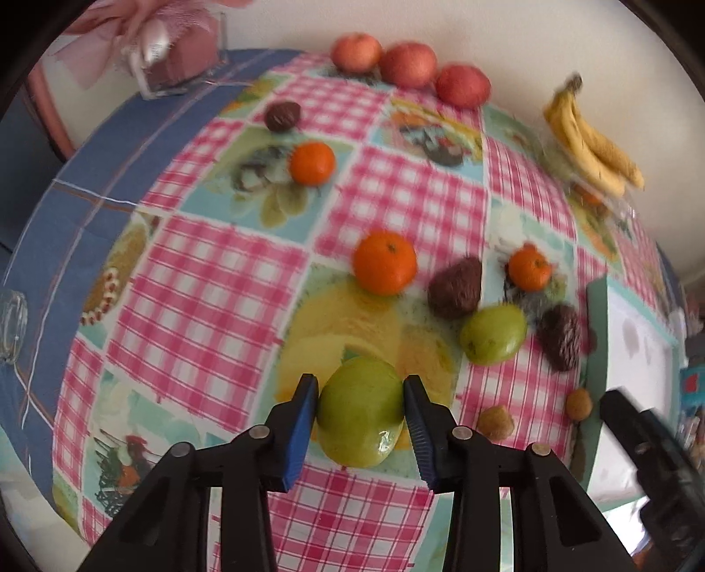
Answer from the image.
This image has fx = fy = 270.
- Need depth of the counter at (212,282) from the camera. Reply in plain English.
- The counter at (212,282) appears at a camera distance of 6.2 inches.
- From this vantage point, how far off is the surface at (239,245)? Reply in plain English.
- The surface at (239,245) appears at a camera distance of 6.6 inches.
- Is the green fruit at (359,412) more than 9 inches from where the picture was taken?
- No.
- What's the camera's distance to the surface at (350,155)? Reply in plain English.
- From the lens, the surface at (350,155) is about 8.0 inches away.
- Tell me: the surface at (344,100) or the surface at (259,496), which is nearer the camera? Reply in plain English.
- For the surface at (344,100) versus the surface at (259,496), closer to the camera is the surface at (259,496).
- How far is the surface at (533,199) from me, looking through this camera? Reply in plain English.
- The surface at (533,199) is at a depth of 8.7 inches.
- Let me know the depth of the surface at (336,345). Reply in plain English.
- In this image, the depth of the surface at (336,345) is roughly 6.2 inches.
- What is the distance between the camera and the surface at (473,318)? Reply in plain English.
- The range from the camera to the surface at (473,318) is 5.9 inches.
